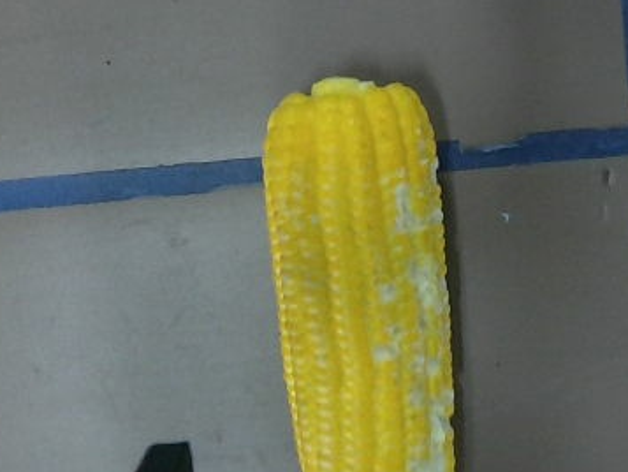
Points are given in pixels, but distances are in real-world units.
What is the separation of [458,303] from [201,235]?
88mm

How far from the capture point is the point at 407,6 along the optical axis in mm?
257

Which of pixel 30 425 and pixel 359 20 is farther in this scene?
pixel 30 425

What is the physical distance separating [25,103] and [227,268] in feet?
0.278

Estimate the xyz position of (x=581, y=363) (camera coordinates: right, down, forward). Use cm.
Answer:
(8.9, 4.2, 26.9)

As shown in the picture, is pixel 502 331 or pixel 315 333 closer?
pixel 315 333

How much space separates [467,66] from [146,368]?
14.5 cm

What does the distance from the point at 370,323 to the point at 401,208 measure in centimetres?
3.2

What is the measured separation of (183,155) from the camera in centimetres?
26.9

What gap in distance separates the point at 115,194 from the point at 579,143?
0.500 feet

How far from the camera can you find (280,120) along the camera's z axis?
228mm

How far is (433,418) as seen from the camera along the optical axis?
0.780 feet

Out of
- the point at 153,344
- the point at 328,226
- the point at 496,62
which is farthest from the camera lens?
the point at 153,344

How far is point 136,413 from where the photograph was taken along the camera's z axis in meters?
0.282

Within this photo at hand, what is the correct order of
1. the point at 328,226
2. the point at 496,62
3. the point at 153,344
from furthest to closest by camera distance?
the point at 153,344 → the point at 496,62 → the point at 328,226

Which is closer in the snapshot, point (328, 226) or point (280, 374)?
point (328, 226)

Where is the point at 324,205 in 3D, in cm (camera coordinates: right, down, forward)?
(0.3, -0.8, 22.2)

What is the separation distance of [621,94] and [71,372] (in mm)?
203

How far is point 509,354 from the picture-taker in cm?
27.1

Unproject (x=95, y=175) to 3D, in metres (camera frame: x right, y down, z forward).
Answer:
(-0.071, -0.020, 0.271)

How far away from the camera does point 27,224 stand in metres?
0.275

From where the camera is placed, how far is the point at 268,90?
0.264m

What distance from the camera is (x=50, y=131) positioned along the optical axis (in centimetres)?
27.0
